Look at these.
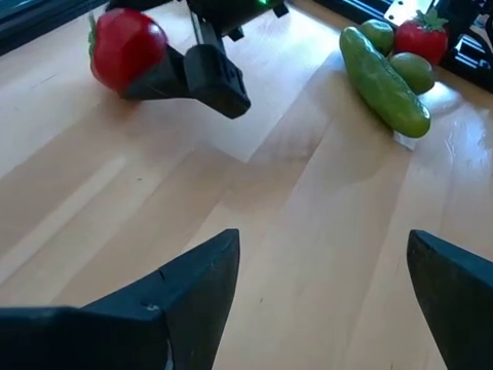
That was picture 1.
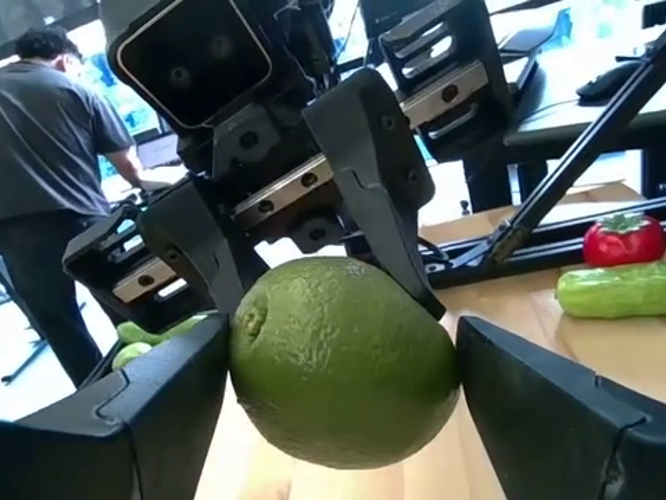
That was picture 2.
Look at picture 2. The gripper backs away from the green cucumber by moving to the left.
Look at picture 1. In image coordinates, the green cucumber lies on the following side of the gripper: right.
